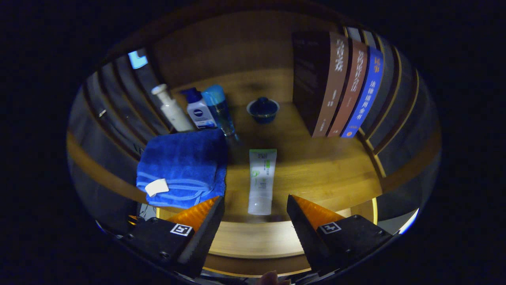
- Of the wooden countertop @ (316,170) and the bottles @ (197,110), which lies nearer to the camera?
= wooden countertop
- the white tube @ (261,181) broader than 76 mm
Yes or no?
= No
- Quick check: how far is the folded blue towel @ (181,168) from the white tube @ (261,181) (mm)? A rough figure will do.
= 140
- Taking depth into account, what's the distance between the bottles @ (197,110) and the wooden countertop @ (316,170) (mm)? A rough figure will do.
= 291
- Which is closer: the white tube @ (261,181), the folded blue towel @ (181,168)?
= folded blue towel
